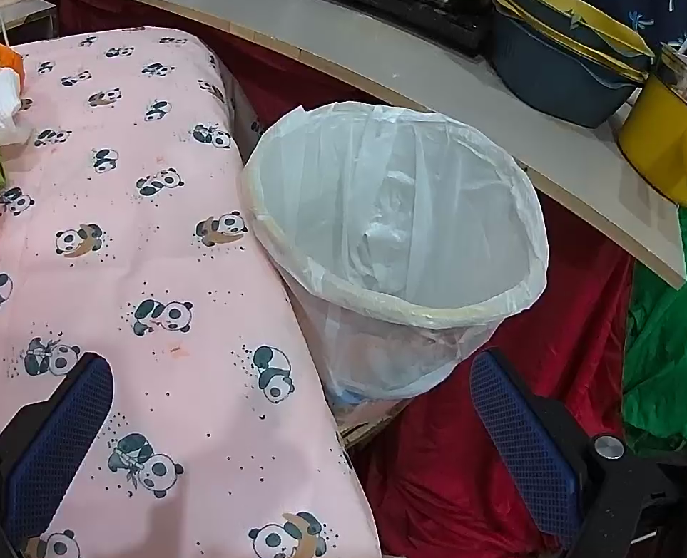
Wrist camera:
1. How much greater is the camera distance to the point at (386, 422) than to the point at (225, 286)? In mm, please.
513
2. Depth estimate for the point at (525, 534), please. In mm, please.
668
3. Which is nearer to us in this shot, the point at (259, 308) or the point at (129, 554)?
point at (129, 554)
4. which is deeper the point at (258, 400) or the point at (576, 375)
point at (576, 375)
5. How far is the point at (386, 422) located from the point at (258, 400)? In mm, please.
597
